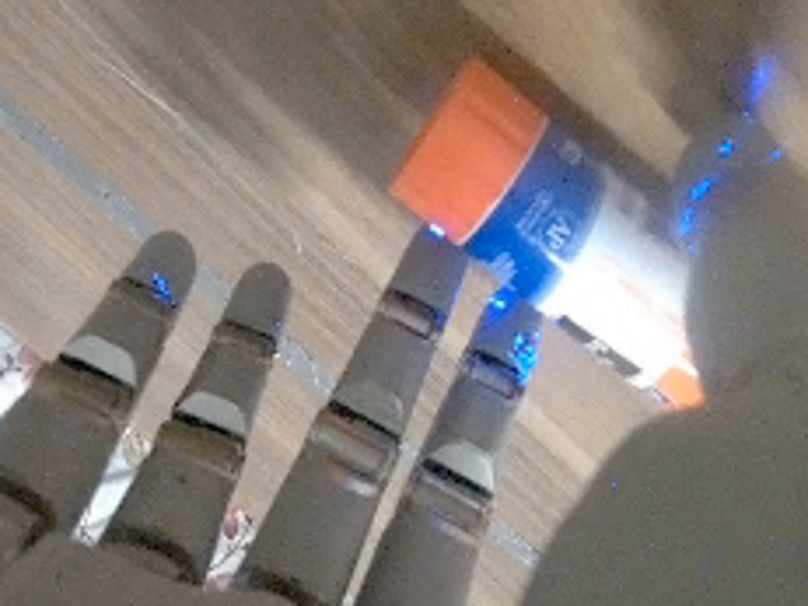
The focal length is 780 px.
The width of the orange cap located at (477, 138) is 1.6 cm.
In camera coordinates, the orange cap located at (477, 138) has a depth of 13.0 cm.
